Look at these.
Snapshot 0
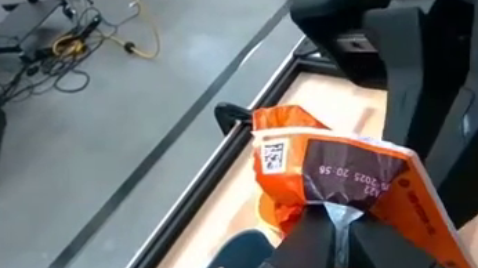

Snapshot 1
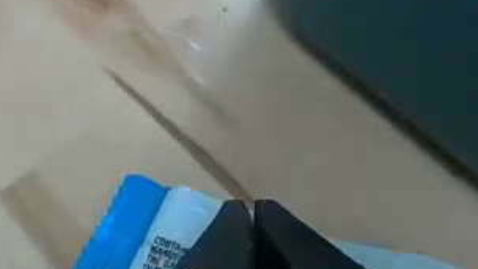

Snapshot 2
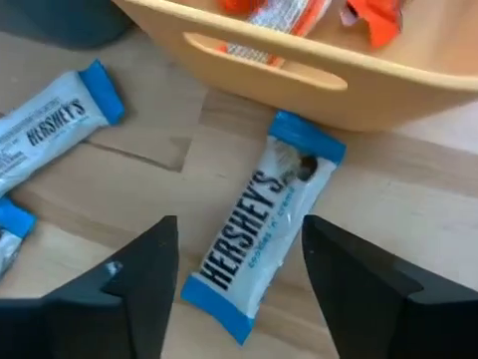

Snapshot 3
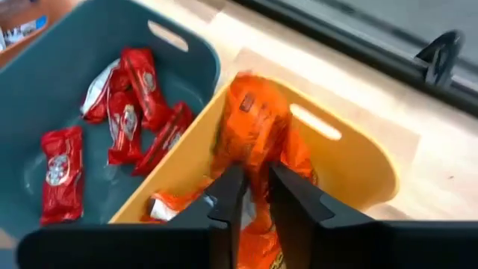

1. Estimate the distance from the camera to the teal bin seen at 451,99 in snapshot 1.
It's about 0.12 m away.
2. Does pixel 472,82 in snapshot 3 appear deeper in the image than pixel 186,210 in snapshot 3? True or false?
true
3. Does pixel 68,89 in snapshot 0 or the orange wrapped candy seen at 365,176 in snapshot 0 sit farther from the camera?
Probably pixel 68,89 in snapshot 0.
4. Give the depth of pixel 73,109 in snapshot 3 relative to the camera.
It's 0.25 m away.
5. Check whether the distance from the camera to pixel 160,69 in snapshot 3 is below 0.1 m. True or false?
false
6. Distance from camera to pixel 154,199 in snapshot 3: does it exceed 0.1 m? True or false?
true
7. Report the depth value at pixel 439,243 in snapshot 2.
Somewhere near 0.14 m.
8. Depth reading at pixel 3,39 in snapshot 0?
3.26 m, roughly.
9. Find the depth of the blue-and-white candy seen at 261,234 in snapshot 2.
Roughly 0.14 m from the viewpoint.
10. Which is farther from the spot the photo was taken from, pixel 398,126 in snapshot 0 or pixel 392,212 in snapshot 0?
Pixel 398,126 in snapshot 0, it's more distant.
